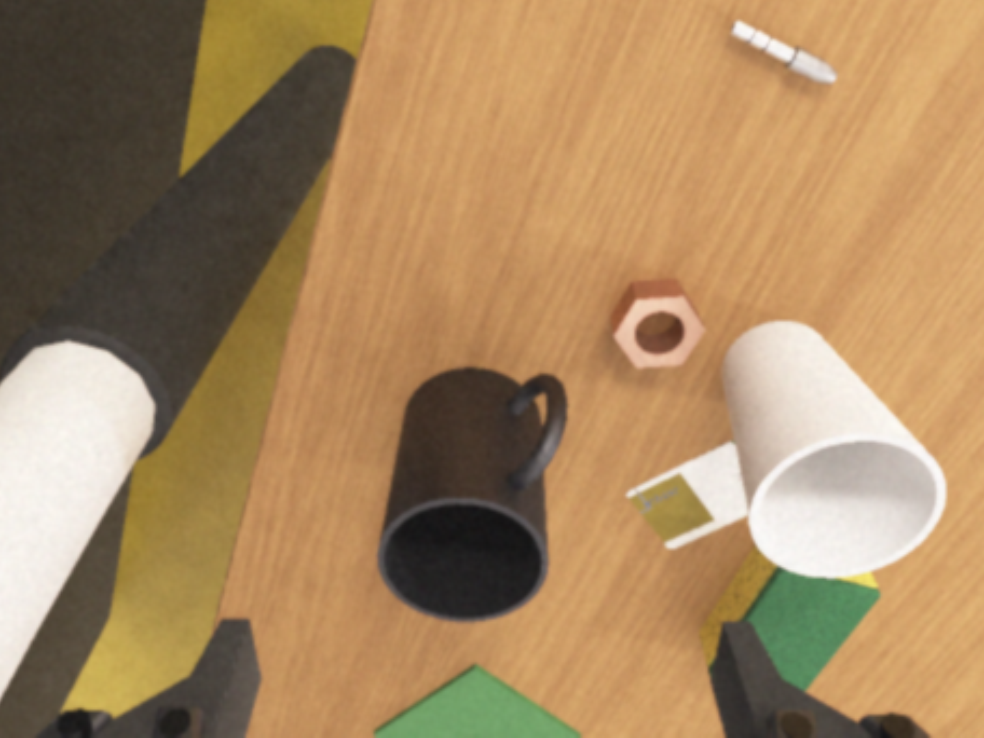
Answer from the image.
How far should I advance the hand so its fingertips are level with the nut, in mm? 266 mm
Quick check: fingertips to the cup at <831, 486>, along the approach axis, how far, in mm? 209 mm
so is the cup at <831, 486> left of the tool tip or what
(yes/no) no
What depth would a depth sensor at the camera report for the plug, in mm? 350 mm
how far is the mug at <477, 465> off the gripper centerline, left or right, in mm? 4 mm to the left
